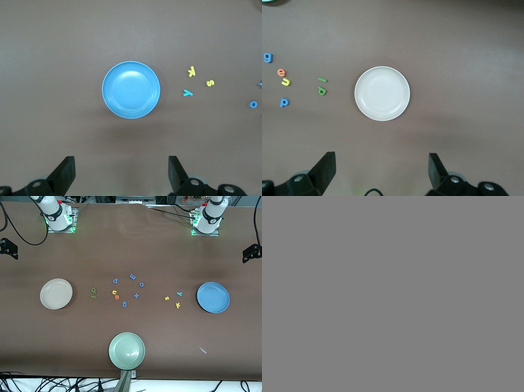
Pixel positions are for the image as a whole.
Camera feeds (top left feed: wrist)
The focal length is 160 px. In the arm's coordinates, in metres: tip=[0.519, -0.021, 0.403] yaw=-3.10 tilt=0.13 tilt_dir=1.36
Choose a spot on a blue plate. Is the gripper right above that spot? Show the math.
Blue plate: at (131, 90)
Where the gripper would land: (132, 93)
Error right in the image ≈ -0.005 m
Error up in the image ≈ 0.012 m
Image right, in the arm's axes = (cos(yaw), sin(yaw)) = (cos(-3.10), sin(-3.10)) = (-0.999, -0.042)
Image up, in the arm's axes = (-sin(yaw), cos(yaw)) = (0.042, -0.999)
Move = error right · image right + error up · image up = -0.005 · (-0.999, -0.042) + 0.012 · (0.042, -0.999) = (0.005, -0.012) m
Goal = tip + move = (0.519, -0.021) + (0.005, -0.012) = (0.524, -0.033) m
Distance to move = √(0.005² + (-0.012)²) = 0.013 m
Lined up (within 0.02 m)? 0.013 < 0.02, so yes
